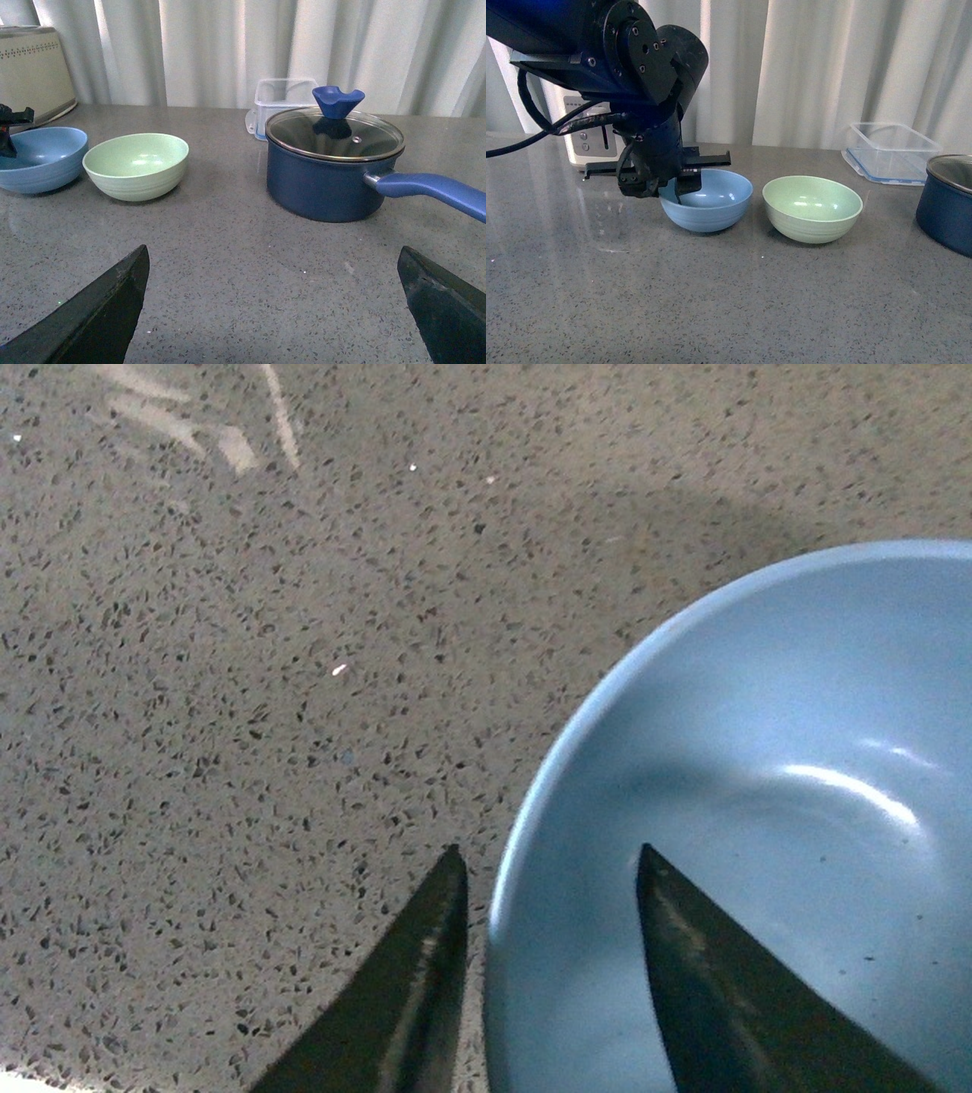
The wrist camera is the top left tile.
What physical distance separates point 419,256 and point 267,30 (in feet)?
2.24

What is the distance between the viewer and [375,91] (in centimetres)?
72.0

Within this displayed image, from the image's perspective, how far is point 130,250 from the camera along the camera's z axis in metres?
0.32

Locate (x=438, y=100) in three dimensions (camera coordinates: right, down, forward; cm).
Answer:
(48.0, -21.0, 73.8)

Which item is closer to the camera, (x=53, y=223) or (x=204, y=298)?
(x=204, y=298)

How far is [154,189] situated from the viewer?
1.221 feet

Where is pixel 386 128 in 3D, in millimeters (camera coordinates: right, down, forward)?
(183, -73, 385)

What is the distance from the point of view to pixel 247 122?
660 millimetres

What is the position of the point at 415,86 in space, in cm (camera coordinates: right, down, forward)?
(41.3, -24.0, 71.9)

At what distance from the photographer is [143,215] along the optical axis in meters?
0.38

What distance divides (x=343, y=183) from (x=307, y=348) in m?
0.17

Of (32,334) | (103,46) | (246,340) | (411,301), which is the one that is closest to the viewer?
(32,334)

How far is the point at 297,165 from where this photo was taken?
0.34 m

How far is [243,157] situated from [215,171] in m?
0.07

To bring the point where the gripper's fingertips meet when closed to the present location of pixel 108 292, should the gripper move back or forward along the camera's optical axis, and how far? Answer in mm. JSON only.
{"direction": "back", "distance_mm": 25}

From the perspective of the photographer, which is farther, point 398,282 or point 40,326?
point 398,282

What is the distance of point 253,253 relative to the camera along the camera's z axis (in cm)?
32.1

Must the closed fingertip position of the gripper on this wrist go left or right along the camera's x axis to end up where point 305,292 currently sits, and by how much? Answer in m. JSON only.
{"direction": "right", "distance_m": 0.048}

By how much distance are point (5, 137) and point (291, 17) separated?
0.59 meters

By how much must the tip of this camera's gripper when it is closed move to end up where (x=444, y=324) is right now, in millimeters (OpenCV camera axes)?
(46, 15, -21)

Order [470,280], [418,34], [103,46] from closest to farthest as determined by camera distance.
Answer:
[470,280], [418,34], [103,46]

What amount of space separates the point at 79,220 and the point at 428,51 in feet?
2.57

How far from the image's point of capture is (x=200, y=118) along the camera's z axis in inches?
27.50

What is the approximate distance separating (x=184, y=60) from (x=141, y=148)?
0.35 meters

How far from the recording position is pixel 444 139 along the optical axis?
1.987ft

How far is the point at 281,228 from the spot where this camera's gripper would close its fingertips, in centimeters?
26.1

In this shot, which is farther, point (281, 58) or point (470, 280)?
point (281, 58)
